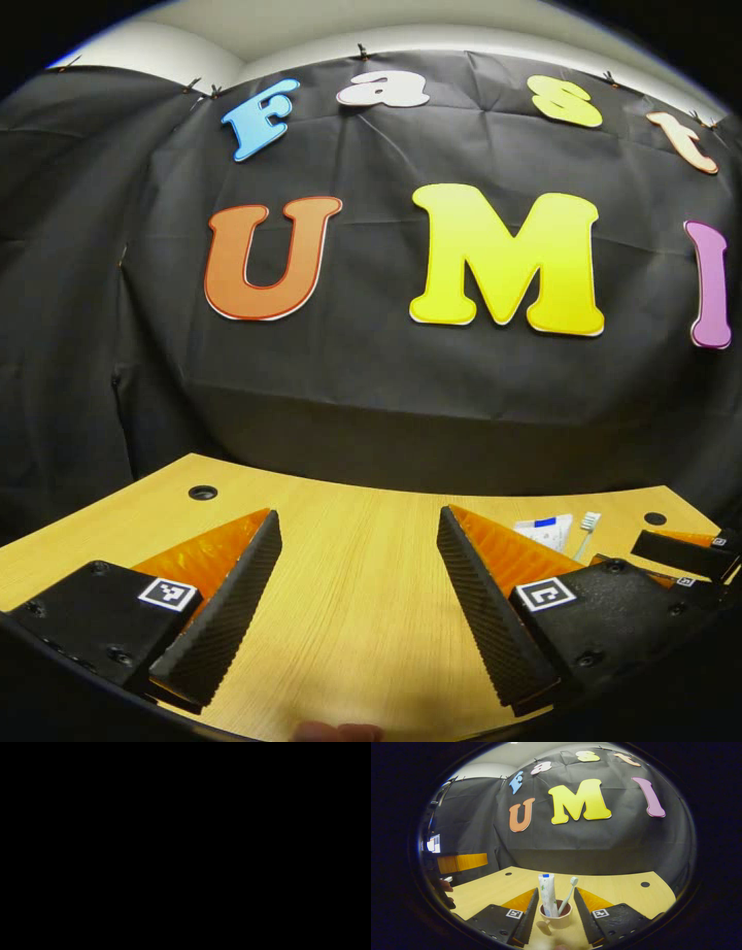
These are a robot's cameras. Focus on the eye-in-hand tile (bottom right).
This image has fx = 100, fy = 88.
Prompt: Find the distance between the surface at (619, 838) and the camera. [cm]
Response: about 39.3cm

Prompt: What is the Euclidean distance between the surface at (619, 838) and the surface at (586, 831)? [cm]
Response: about 18.4cm

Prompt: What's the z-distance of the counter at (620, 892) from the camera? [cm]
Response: about 26.7cm

